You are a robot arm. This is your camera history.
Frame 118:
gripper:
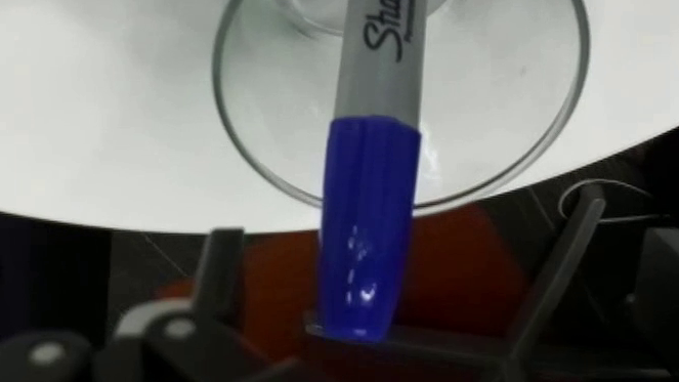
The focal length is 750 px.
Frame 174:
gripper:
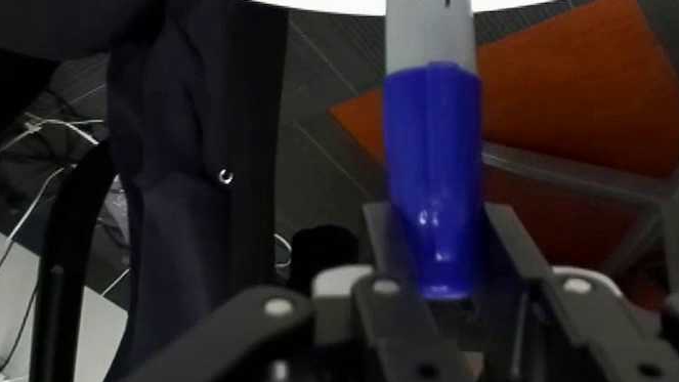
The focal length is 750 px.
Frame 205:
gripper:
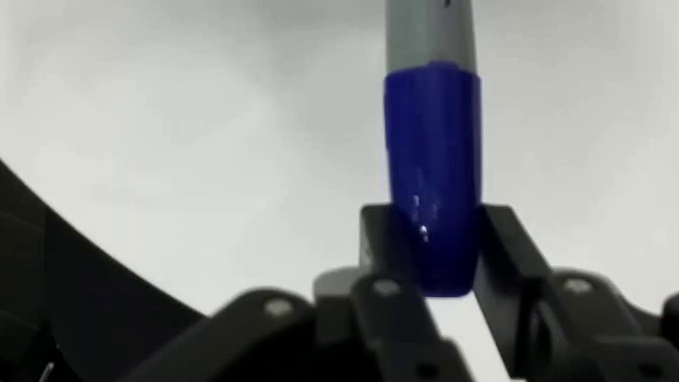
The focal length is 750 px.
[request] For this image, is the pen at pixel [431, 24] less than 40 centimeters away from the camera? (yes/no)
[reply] Yes.
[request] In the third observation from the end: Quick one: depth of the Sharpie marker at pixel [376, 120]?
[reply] 17.6 centimeters.
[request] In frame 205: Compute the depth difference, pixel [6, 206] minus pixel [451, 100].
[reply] 106.5 centimeters.
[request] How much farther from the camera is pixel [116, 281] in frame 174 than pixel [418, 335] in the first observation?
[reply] 50.4 centimeters.
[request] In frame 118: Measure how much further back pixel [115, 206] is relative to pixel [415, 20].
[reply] 11.1 centimeters.
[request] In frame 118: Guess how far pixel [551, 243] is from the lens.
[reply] 135.5 centimeters.
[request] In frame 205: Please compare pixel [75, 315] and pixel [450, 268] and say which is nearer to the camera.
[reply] Pixel [450, 268].
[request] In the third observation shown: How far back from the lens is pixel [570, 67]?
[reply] 29.8 centimeters.
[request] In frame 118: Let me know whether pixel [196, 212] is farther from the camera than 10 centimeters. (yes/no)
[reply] Yes.
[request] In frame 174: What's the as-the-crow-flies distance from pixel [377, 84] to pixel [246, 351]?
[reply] 141.1 centimeters.
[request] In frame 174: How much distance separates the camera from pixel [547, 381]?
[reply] 12.9 centimeters.
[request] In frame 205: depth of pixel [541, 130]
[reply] 31.5 centimeters.
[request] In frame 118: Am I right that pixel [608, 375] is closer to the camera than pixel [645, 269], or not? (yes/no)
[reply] No.
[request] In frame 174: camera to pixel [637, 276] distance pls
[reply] 170.5 centimeters.
